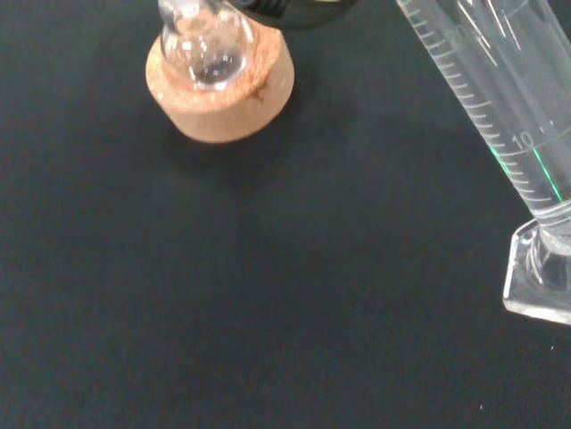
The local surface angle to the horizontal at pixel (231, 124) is 79 degrees.
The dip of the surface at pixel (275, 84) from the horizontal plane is 85 degrees.
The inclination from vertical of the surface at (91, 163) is 90 degrees.
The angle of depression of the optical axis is 60 degrees.
